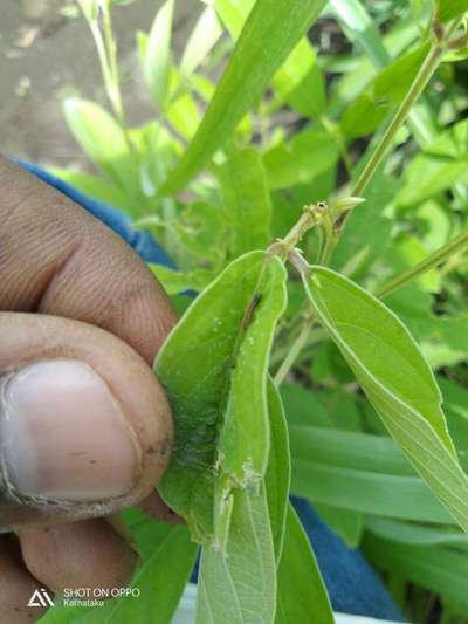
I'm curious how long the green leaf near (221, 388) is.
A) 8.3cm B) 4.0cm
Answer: B
